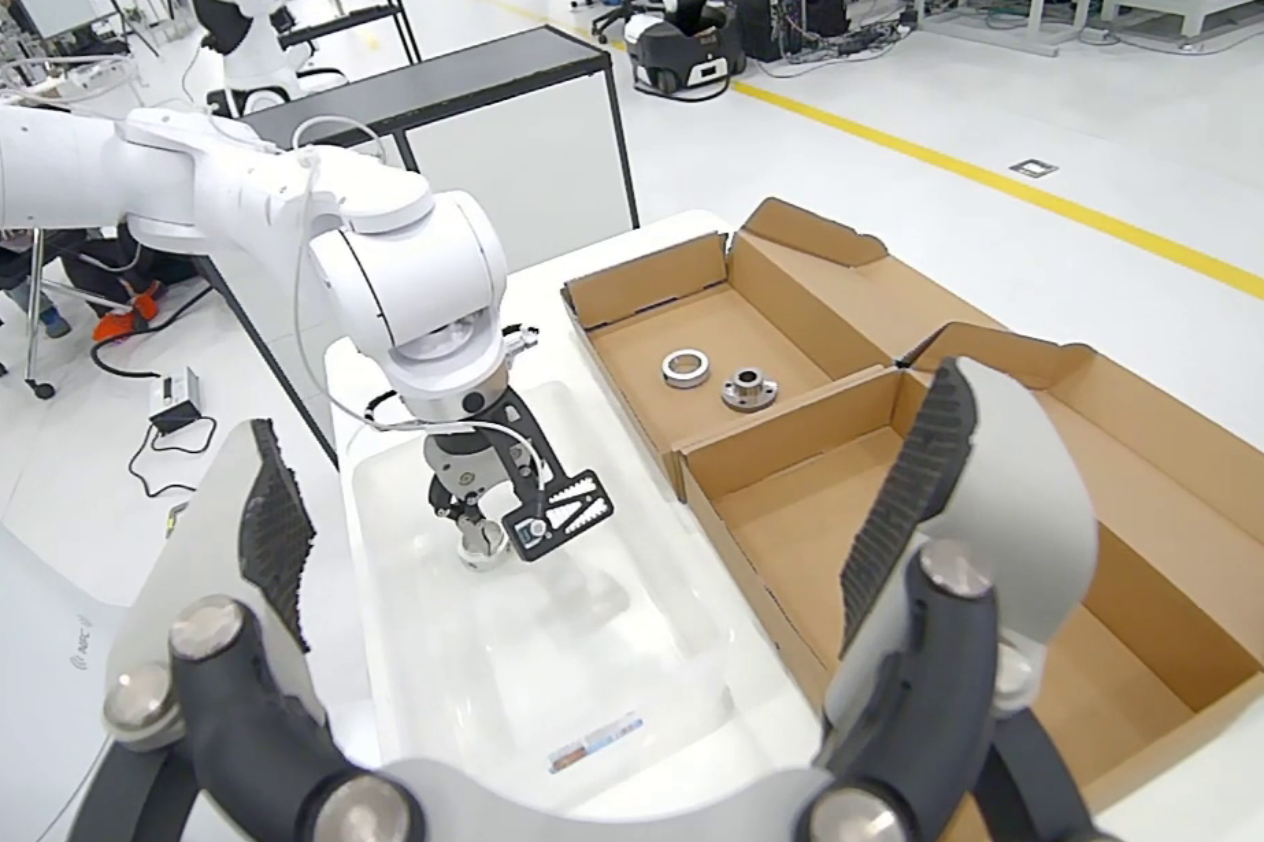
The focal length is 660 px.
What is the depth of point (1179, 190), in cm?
211.8
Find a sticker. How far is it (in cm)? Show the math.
Position in the image: (629, 724)
Endpoints: (549, 765), (641, 719)
Span in pixels = sqrt((641 - 549)^2 + (765 - 719)^2) = 103 px
Actual span: about 6.7 cm
Distance from the camera = focal length * actual span / span in pixels = 660 * 6.7 / 103 = 42.9 cm
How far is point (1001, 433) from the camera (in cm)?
8.6
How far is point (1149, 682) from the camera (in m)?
0.396
